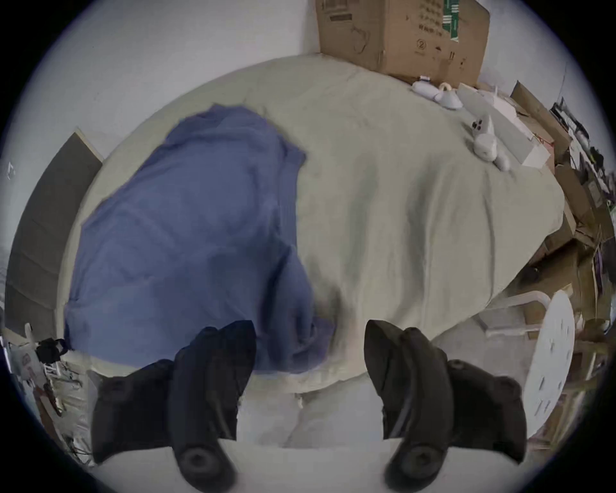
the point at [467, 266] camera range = 134 millimeters
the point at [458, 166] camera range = 186 millimeters
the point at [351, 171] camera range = 190 millimeters
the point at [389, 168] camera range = 189 millimeters
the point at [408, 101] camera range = 269 millimeters
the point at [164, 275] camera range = 187 millimeters
